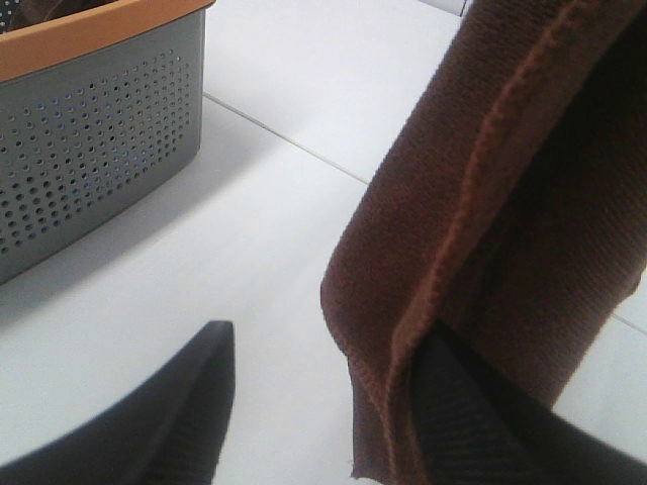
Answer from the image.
If you measured straight from the spot at x=462, y=451 to the spot at x=242, y=256 with a ruler, what would you get? ~38.2 cm.
Identify the one closer to the camera: the spot at x=577, y=377 or the spot at x=462, y=451. The spot at x=462, y=451.
Please tell me the depth of the spot at x=342, y=189 as seen from the camera. ~54.8 cm.
Find the depth of the spot at x=488, y=397. ~8.3 cm.
